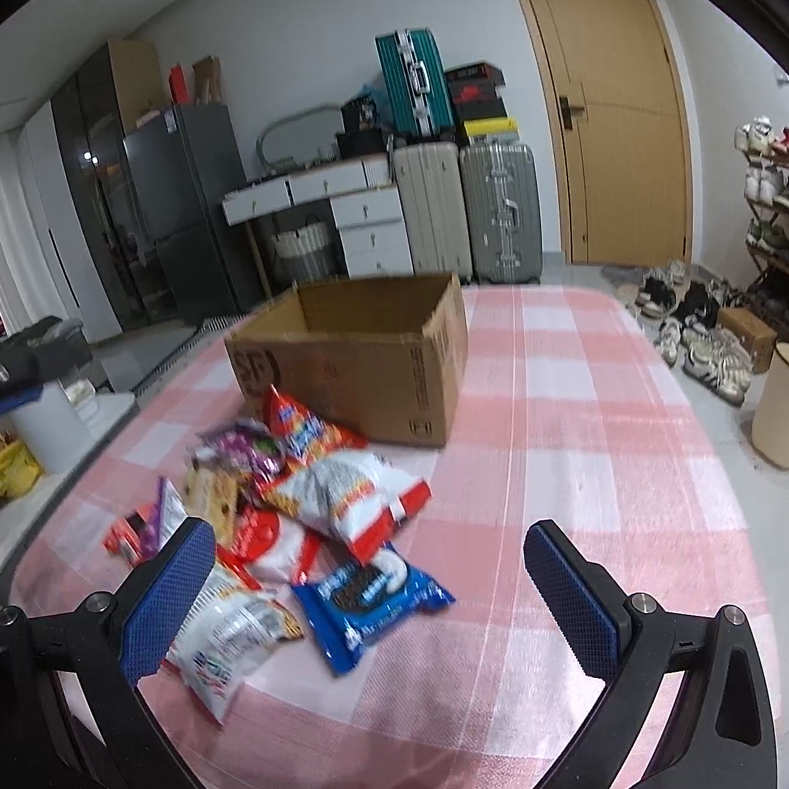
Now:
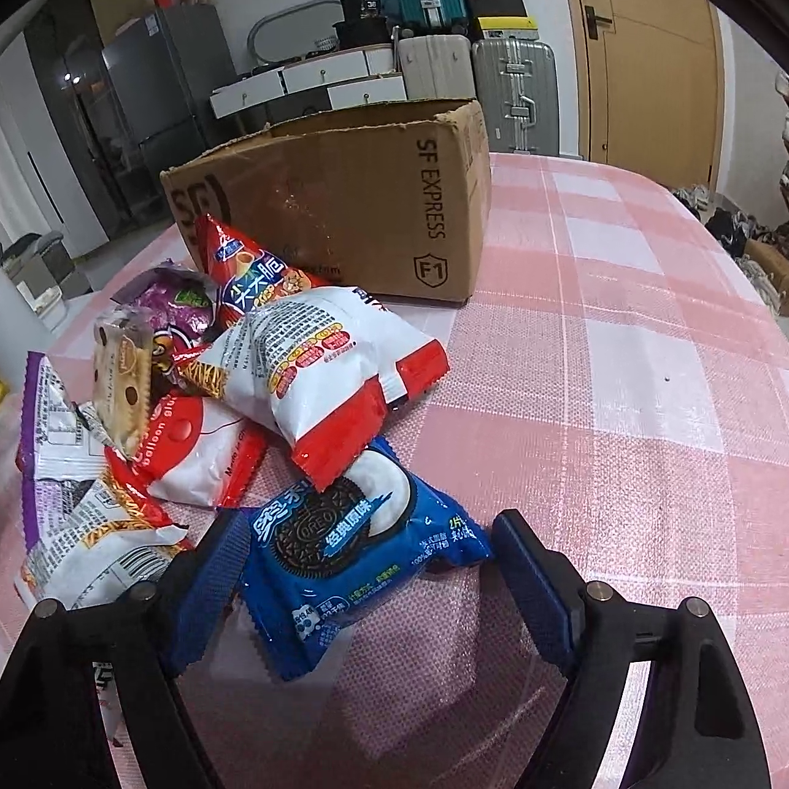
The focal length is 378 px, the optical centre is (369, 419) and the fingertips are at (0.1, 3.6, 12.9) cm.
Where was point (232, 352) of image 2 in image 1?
[302, 489]
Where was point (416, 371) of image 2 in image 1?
[411, 500]
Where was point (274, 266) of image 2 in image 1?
[317, 424]
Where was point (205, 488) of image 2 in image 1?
[285, 568]
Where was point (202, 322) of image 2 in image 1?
[274, 464]
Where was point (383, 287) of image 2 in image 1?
[389, 436]
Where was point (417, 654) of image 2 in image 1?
[416, 655]
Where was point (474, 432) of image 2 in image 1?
[446, 533]
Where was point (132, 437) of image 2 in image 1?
[224, 535]
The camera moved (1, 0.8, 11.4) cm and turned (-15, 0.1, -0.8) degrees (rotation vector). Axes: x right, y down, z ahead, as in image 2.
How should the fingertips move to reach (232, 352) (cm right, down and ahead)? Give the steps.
Same point in image 1: (302, 489)
Lens distortion: too large to triangulate
Depth ≈ 14.9 cm
Right of the camera ≈ -5.7 cm
Down from the camera ≈ -2.8 cm
From the fingertips = (right, down, depth) - fingertips = (-5.7, -2.8, 14.9) - (0.1, 3.6, 12.9) = (-5.8, -6.4, 2.0) cm
Between the fingers? no
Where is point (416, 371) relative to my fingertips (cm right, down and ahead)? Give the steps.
Same point in image 1: (411, 500)
Lens distortion: too large to triangulate
Depth ≈ 14.6 cm
Right of the camera = (x - centre x) · depth / focal length = (416 - 369) · 14.6 / 378 = 1.8 cm
Down from the camera = (y - centre y) · depth / focal length = (371 - 419) · 14.6 / 378 = -1.9 cm
From the fingertips = (right, down, depth) - fingertips = (1.8, -1.9, 14.6) - (0.1, 3.6, 12.9) = (1.7, -5.5, 1.7) cm
Between the fingers? no
